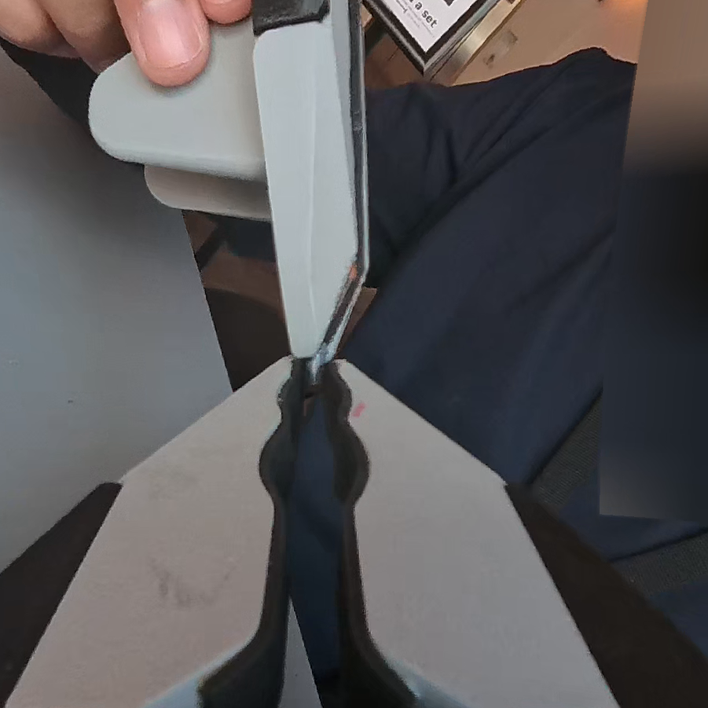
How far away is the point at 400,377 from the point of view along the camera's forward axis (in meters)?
0.33

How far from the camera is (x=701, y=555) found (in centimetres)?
25.2

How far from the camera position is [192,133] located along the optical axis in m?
0.14

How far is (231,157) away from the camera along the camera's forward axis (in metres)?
0.14

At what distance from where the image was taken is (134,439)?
0.21 metres

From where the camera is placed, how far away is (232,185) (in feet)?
0.56

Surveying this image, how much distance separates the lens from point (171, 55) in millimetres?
137

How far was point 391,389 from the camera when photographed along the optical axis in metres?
0.33
